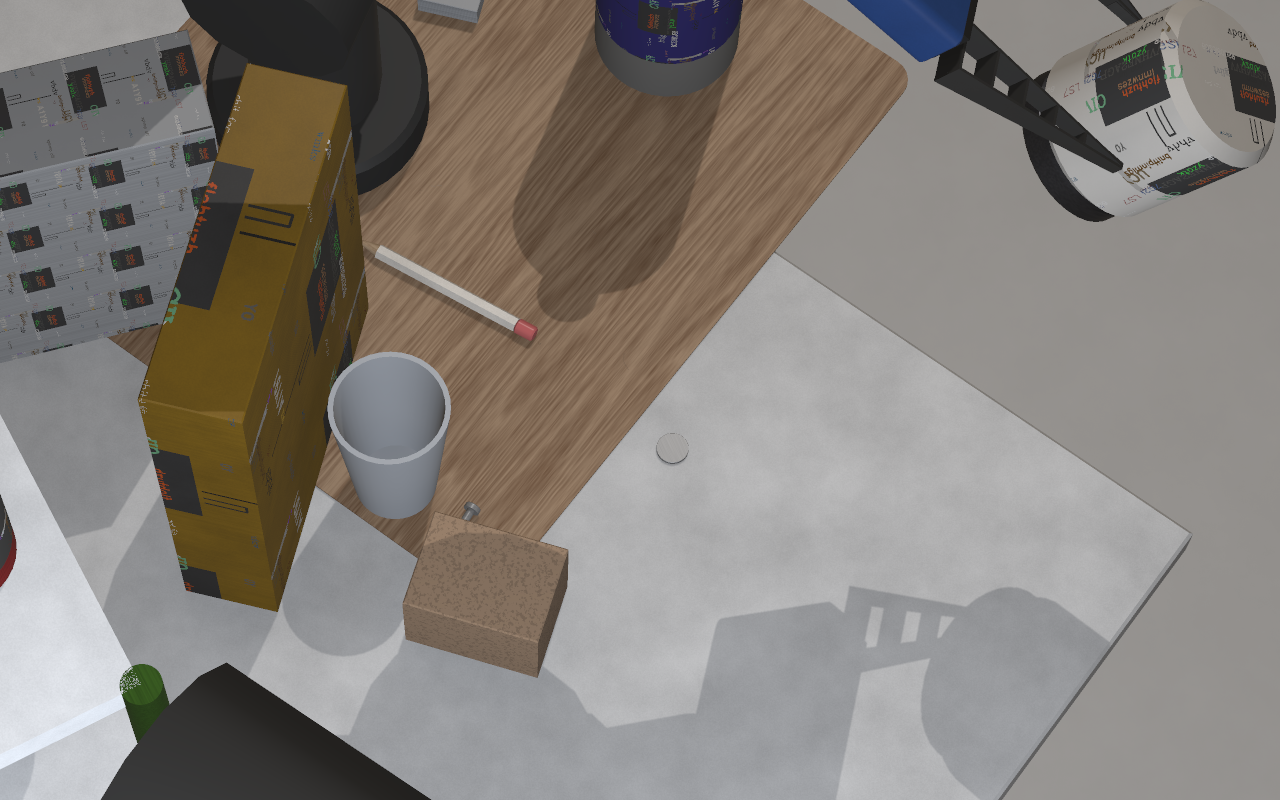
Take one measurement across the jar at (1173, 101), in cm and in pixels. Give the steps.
Actual size: about 12.6 cm
Edge pixels: (1033, 166), (1263, 61)
Apparent size = sqrt((1263 - 1033)^2 + (166 - 61)^2) = 253 px
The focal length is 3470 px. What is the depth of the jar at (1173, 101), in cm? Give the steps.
Depth = focal length * actual size / apparent size = 3470 * 12.6 / 253 = 172.8 cm
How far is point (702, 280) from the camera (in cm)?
204.7
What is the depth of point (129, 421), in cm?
200.1
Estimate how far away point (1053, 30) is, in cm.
298.7
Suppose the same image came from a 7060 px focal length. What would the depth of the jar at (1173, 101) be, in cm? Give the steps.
Depth = focal length * actual size / apparent size = 7060 * 12.6 / 253 = 351.6 cm
